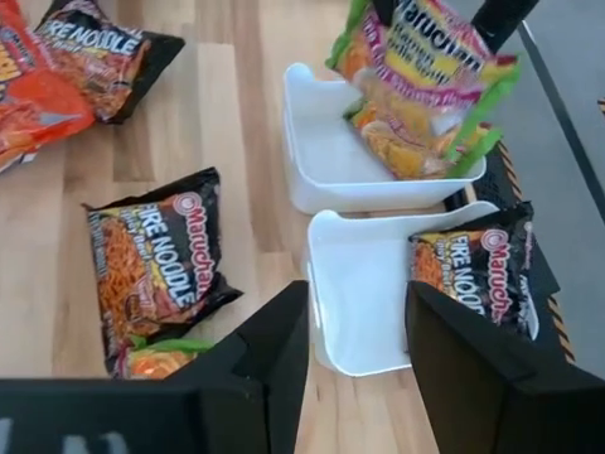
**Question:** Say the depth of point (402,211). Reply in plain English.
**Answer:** Estimated at 46.2 centimetres.

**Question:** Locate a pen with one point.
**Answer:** This image doesn't seem to have a pen in it.

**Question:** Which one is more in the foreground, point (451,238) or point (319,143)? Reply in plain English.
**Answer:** Going with point (451,238).

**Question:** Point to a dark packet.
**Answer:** (475,280)

